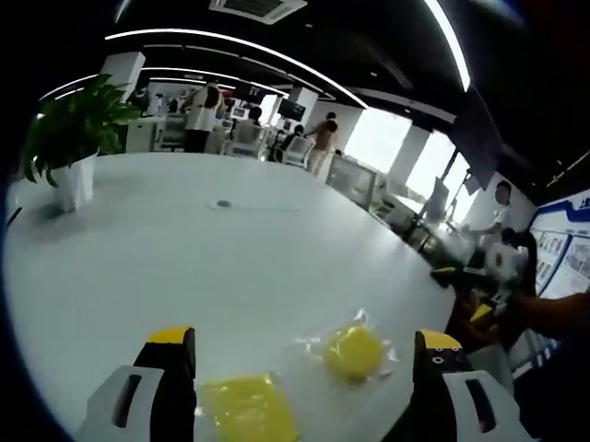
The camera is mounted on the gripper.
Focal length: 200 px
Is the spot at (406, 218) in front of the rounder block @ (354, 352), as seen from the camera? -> no
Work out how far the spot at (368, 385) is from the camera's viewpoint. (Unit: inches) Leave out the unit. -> 8.4
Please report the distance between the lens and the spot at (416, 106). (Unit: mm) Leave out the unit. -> 2831
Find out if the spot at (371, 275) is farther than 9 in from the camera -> yes
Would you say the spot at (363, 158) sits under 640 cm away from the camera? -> yes
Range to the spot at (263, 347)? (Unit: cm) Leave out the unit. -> 22.3
